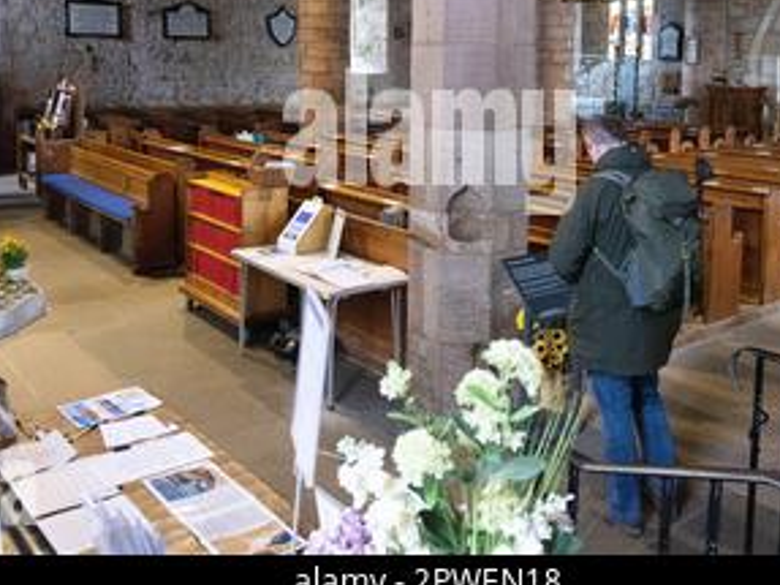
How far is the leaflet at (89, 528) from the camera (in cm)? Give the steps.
Edge pixels: (50, 544), (140, 511)
True size ≈ 25.7 cm
Size in the image = √((140 - 50)² + (544 - 511)²) = 96 px
Focal length ≈ 840 px
Depth = focal length · true size / size in the image = 840 · 25.7 / 96 = 224.9 cm
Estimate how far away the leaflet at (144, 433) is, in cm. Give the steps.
Edge pixels: (102, 443), (177, 425)
True size ≈ 26.3 cm
Size in the image = √((177 - 102)² + (443 - 425)²) = 77 px
Depth = focal length · true size / size in the image = 840 · 26.3 / 77 = 286.9 cm
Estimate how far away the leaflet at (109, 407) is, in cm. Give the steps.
Edge pixels: (65, 420), (155, 396)
True size ≈ 33.7 cm
Size in the image = √((155 - 65)² + (420 - 396)²) = 93 px
Depth = focal length · true size / size in the image = 840 · 33.7 / 93 = 304.4 cm
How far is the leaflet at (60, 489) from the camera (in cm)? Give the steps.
Edge pixels: (20, 501), (114, 470)
True size ≈ 29.2 cm
Size in the image = √((114 - 20)² + (501 - 470)²) = 99 px
Depth = focal length · true size / size in the image = 840 · 29.2 / 99 = 247.8 cm
